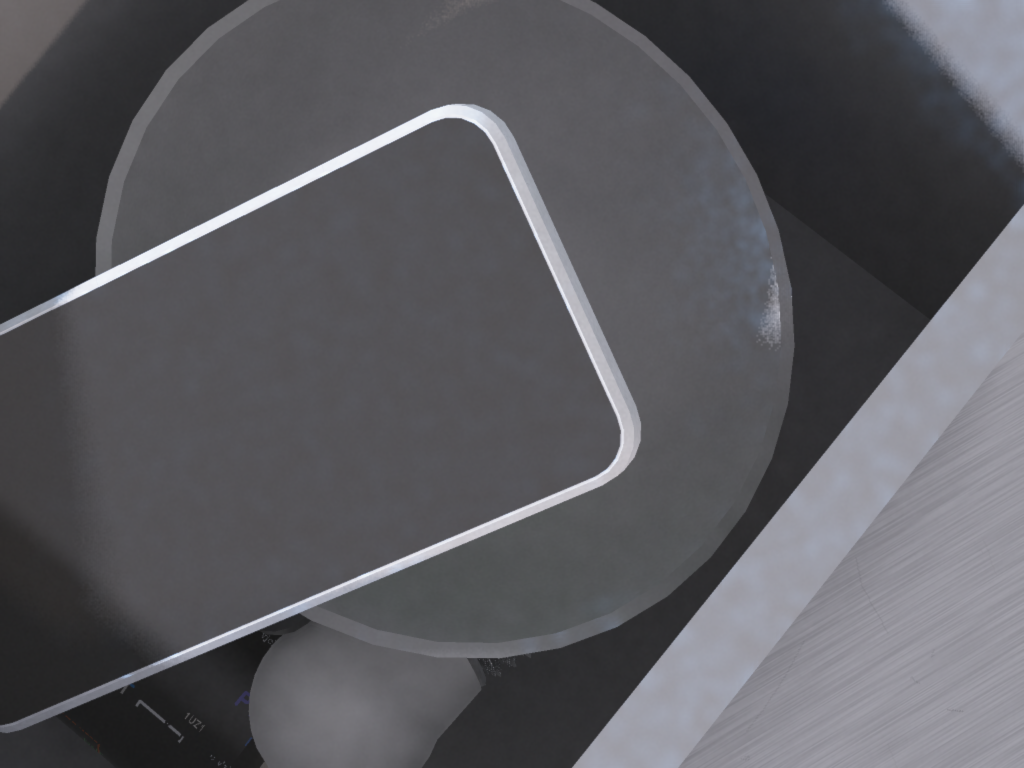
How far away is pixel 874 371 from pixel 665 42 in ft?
0.352

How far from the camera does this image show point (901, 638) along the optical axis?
0.608m

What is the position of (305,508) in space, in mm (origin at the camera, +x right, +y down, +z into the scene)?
(-38, 23, 418)

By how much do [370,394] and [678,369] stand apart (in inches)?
4.26

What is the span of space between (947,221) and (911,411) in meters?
0.177

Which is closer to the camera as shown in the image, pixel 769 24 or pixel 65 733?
pixel 769 24

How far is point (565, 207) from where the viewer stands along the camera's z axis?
51.0cm

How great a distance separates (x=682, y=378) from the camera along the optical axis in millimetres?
498

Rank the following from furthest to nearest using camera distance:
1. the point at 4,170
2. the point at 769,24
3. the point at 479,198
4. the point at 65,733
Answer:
the point at 65,733 > the point at 769,24 > the point at 4,170 > the point at 479,198

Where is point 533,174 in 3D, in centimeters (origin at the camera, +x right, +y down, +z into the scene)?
(0.5, -4.7, 50.9)

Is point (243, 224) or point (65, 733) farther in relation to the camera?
point (65, 733)

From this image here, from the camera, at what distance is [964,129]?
0.516m

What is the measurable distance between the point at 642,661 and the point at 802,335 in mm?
100

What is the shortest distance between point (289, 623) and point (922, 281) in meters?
0.205

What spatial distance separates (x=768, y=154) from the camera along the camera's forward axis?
610 mm

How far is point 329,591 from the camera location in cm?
41.9

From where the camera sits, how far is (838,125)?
0.562 meters

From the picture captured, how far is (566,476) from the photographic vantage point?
0.402 m

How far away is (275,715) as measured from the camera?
0.499m

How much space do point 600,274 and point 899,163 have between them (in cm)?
9.2

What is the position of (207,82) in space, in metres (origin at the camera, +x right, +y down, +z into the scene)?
(-0.062, -0.061, 0.465)

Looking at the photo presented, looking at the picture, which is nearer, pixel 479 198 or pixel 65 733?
pixel 479 198

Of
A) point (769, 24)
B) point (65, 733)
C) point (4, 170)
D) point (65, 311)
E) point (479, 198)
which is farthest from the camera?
point (65, 733)
